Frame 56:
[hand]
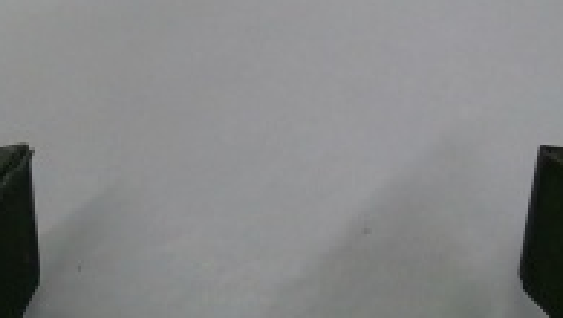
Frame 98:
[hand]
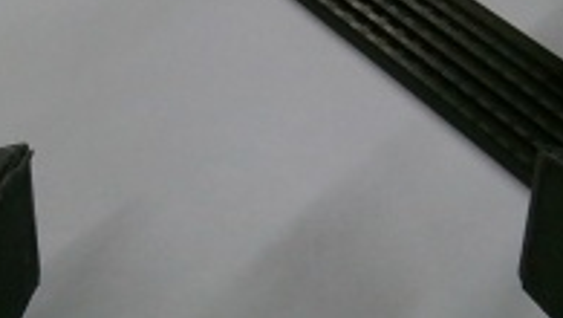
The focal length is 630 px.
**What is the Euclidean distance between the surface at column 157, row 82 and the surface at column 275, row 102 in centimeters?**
2.6 centimetres

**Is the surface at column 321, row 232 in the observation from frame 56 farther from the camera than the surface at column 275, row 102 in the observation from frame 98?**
nope

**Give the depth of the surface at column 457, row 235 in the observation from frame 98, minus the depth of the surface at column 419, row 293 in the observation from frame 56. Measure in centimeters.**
2.1 centimetres

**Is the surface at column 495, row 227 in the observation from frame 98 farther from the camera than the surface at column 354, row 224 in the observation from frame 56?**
yep

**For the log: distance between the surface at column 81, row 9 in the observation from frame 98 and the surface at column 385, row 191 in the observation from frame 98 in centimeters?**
7.9 centimetres

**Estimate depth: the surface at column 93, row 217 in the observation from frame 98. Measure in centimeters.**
11.8 centimetres

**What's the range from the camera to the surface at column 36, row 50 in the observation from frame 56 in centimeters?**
12.3 centimetres

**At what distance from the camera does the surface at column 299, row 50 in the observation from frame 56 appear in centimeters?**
13.0 centimetres

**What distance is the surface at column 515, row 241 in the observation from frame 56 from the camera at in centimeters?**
11.7 centimetres

